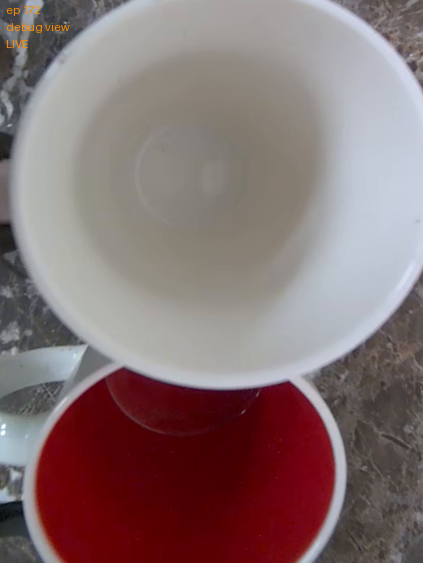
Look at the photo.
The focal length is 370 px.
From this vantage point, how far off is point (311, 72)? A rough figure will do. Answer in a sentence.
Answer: The camera sees point (311, 72) at a depth of 76mm.
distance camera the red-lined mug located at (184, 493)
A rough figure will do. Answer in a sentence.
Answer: The camera sees the red-lined mug located at (184, 493) at a depth of 169mm.
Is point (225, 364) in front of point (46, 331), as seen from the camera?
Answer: Yes.
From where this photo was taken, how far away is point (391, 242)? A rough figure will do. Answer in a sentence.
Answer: In this image, the depth of point (391, 242) is roughly 83mm.
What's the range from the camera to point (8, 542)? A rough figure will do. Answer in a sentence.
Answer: The distance between the camera and point (8, 542) comes out to 220mm.
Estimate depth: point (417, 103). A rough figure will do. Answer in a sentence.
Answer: Point (417, 103) has a depth from the camera of 68mm.
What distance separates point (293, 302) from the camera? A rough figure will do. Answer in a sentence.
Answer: Relative to the camera, point (293, 302) sits at a depth of 93mm.
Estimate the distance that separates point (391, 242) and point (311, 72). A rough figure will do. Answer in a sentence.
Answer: Point (311, 72) lies at a distance from point (391, 242) of about 43mm.
